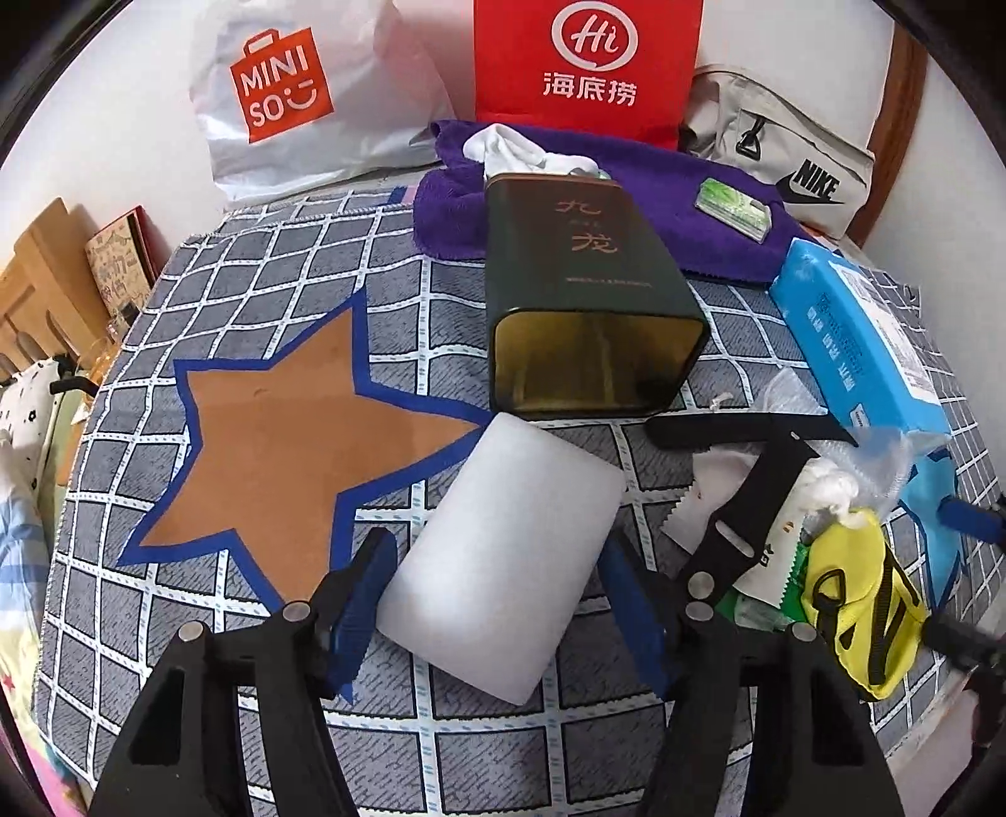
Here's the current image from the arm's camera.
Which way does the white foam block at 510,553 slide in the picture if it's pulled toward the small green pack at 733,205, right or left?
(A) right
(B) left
A
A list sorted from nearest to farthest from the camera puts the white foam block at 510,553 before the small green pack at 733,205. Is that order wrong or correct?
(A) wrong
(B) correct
B
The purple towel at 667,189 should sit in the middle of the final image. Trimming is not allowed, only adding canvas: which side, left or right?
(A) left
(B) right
B
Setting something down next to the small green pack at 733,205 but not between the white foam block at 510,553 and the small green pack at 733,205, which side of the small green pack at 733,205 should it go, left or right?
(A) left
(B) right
B
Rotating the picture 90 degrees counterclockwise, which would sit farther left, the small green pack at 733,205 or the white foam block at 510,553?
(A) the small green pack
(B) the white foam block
A
